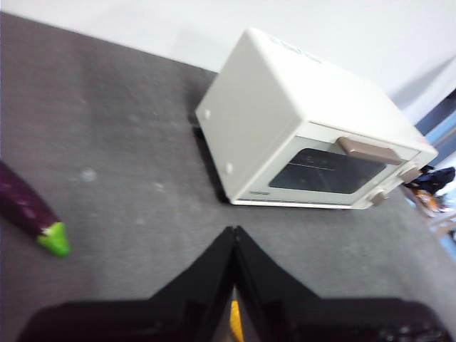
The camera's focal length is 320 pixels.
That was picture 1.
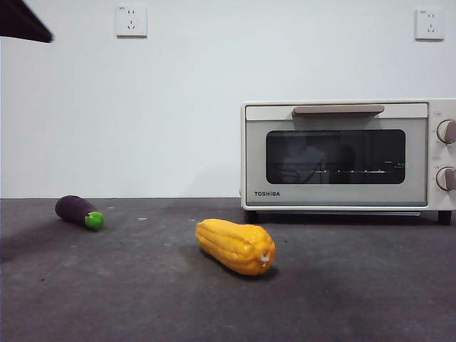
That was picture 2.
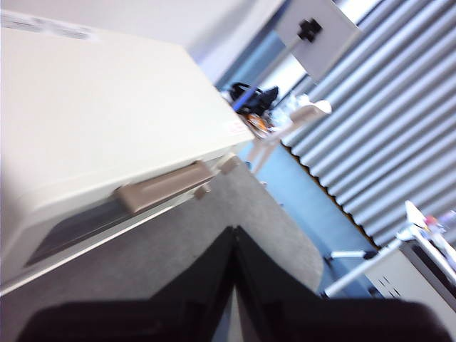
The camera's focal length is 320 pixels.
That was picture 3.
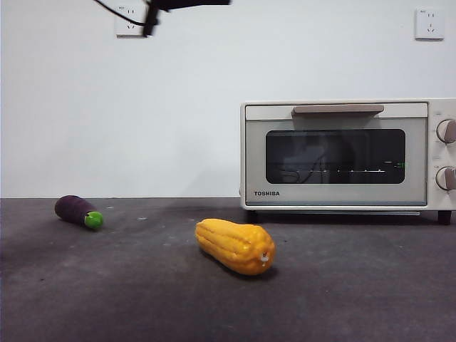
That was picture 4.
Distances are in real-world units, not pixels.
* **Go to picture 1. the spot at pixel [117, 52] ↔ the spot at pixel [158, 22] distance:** 4 inches
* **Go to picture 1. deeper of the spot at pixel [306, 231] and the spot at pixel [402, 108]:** the spot at pixel [402, 108]
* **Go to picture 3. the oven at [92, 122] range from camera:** 11 inches
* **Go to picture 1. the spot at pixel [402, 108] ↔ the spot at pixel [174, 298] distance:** 59 inches
